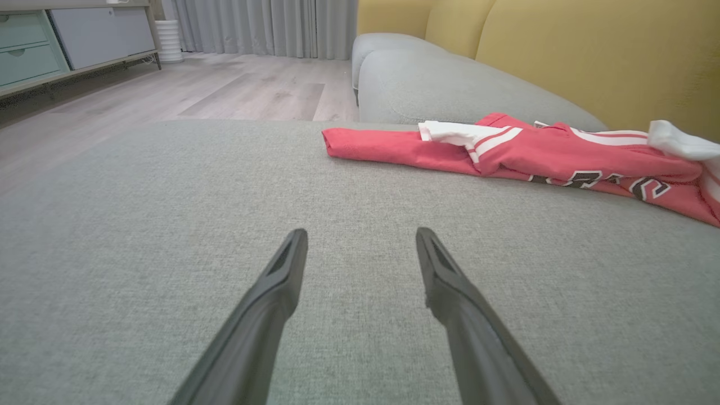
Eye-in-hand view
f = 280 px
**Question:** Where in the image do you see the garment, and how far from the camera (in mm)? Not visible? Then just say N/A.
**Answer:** 535,152, 258 millimeters

